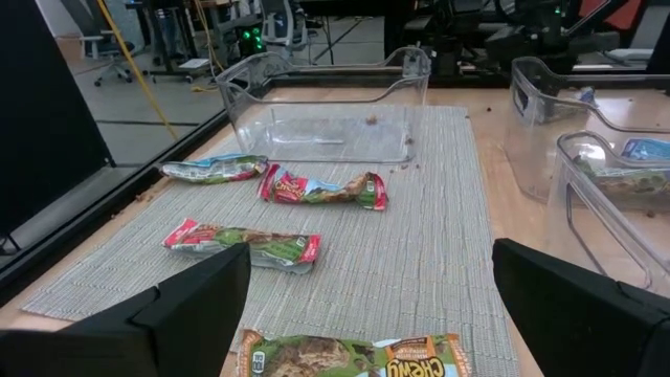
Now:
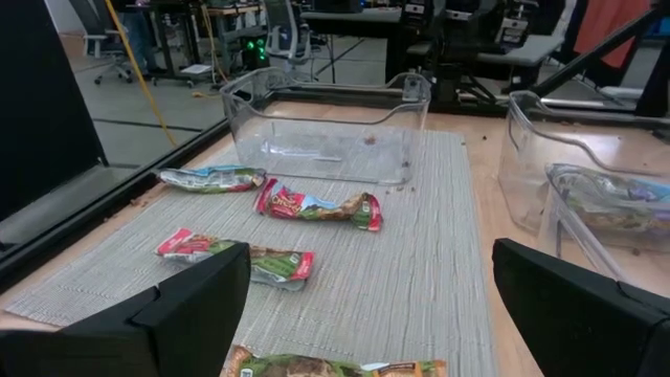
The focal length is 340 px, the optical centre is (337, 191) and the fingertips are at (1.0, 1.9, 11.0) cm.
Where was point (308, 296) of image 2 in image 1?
[316, 279]
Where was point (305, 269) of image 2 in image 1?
[312, 252]
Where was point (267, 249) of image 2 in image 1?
[273, 234]
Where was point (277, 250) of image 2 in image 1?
[284, 235]
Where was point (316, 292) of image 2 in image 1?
[325, 274]
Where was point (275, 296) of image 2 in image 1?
[284, 280]
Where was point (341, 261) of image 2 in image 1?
[348, 242]
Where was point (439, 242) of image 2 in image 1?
[446, 217]
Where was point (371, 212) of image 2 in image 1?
[375, 191]
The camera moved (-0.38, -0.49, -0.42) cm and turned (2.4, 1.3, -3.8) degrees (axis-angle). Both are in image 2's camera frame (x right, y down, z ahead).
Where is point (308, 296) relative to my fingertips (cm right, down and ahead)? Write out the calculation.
Same point in image 1: (316, 279)
Lens distortion: small
Corrected for the turn = (316, 279) rotated by (-2.4, -1.3, 3.8) degrees = (302, 293)
Disparity in x = 302 - 308 = -6 px, too small to triangulate
Depth by eye ≈ 27.4 cm
Right of the camera = (x - centre x) * depth / focal length = (308 - 337) * 27.4 / 340 = -2.3 cm
Down from the camera = (y - centre y) * depth / focal length = (296 - 191) * 27.4 / 340 = 8.5 cm
Offset = (right, down, depth) - fingertips = (-2.3, 8.5, 27.4) - (1.0, 1.9, 11.0) = (-3.3, 6.6, 16.4) cm
Would closing now pinch that exact spot? no
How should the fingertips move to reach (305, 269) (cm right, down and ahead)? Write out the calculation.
Same point in image 1: (312, 252)
Lens distortion: small
Corrected for the turn = (312, 252) rotated by (-2.4, -1.3, 3.8) degrees = (299, 265)
Disparity in x = 299 - 305 = -6 px, too small to triangulate
Depth by eye ≈ 28.1 cm
Right of the camera = (x - centre x) * depth / focal length = (305 - 337) * 28.1 / 340 = -2.6 cm
Down from the camera = (y - centre y) * depth / focal length = (269 - 191) * 28.1 / 340 = 6.4 cm
Offset = (right, down, depth) - fingertips = (-2.6, 6.4, 28.1) - (1.0, 1.9, 11.0) = (-3.6, 4.5, 17.1) cm
Would closing now pinch that exact spot? no
